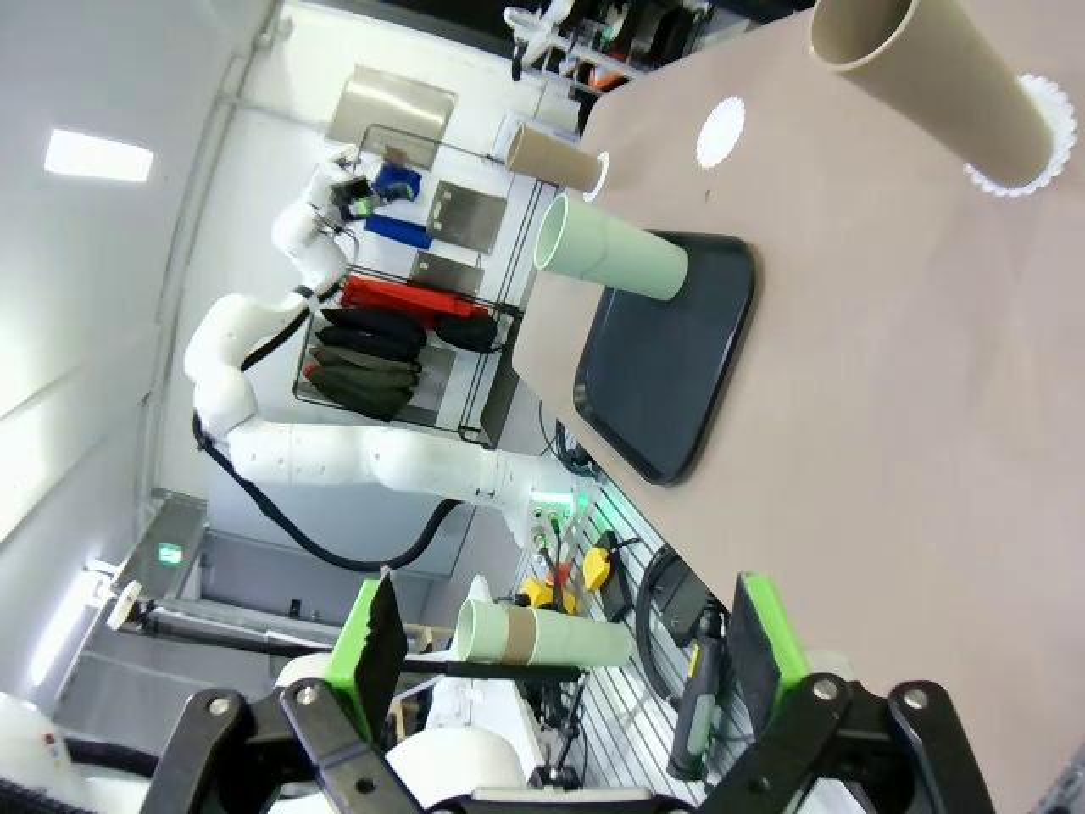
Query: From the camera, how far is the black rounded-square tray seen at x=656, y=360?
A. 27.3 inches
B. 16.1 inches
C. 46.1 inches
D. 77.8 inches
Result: A
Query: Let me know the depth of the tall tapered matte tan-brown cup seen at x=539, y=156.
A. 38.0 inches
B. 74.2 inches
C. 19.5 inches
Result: A
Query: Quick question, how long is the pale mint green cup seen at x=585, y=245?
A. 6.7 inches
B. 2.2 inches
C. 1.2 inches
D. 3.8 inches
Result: A
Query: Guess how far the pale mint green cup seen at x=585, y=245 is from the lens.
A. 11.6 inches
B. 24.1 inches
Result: B
